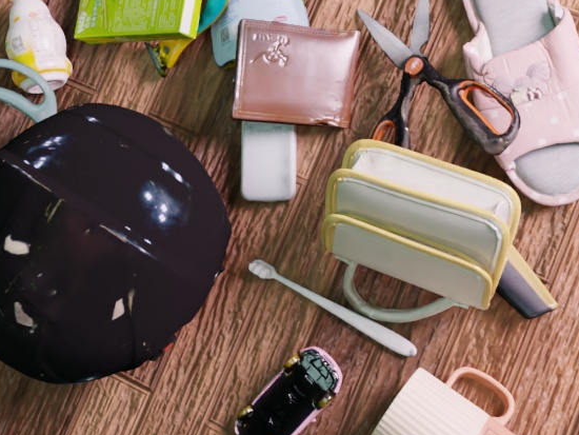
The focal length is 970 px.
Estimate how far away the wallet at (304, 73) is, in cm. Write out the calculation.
Edges: (235, 69), (356, 81)
True size ≈ 11.9 cm
Size in pixels = sqrt((356 - 235)^2 + (81 - 69)^2) = 122 px
Depth = focal length * true size / size in pixels = 970 * 11.9 / 122 = 94.6 cm
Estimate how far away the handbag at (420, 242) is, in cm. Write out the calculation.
Edges: (322, 228), (517, 228)
True size ≈ 17.4 cm
Size in pixels = 517 - 322 = 195 px
Depth = focal length * true size / size in pixels = 970 * 17.4 / 195 = 86.6 cm
